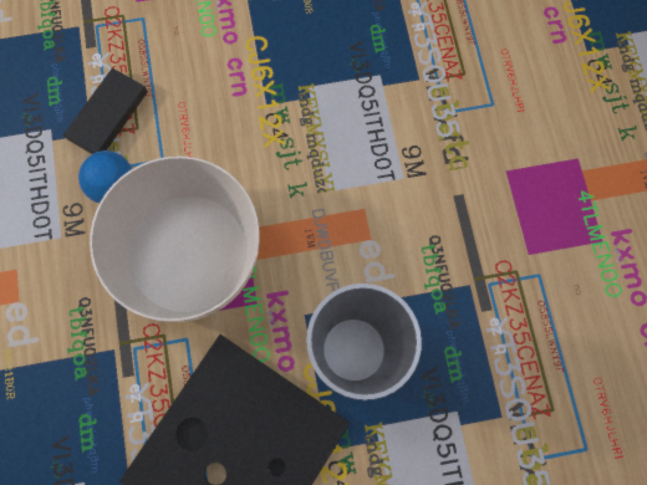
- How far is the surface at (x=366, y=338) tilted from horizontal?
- 0 degrees
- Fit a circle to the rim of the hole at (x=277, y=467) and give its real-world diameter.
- 13 millimeters
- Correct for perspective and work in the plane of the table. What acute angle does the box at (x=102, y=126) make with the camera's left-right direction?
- 60 degrees
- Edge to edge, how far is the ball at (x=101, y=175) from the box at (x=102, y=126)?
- 6 millimeters
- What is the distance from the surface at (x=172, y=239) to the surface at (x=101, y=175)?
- 76 millimeters
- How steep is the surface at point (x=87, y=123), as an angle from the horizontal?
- 0 degrees
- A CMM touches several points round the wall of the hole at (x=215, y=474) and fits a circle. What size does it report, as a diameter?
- 16 millimeters
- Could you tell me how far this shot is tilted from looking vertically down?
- 13 degrees
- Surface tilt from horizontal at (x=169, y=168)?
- 84 degrees
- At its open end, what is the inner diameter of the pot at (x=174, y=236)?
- 119 millimeters
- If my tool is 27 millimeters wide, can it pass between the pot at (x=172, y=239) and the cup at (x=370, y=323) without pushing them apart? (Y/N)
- Y
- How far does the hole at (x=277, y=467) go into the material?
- 6 millimeters
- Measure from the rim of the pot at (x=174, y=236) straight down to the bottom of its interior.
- 61 millimeters
